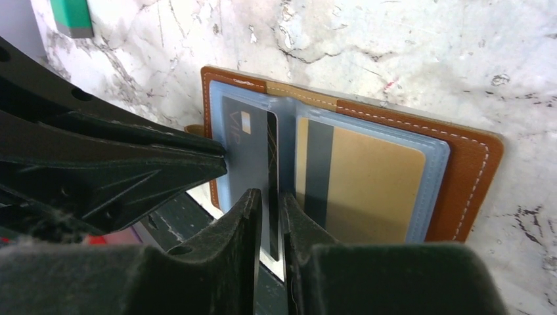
(1) Sweeping across the image from its right edge, which of the grey credit card at column 250, row 123 or the gold credit card at column 358, row 170 would the gripper draw level with first?
Solution: the gold credit card
(2) Does moving the gold credit card at column 358, row 170 a short way to the right in the image take it farther from the grey credit card at column 250, row 123?
Solution: yes
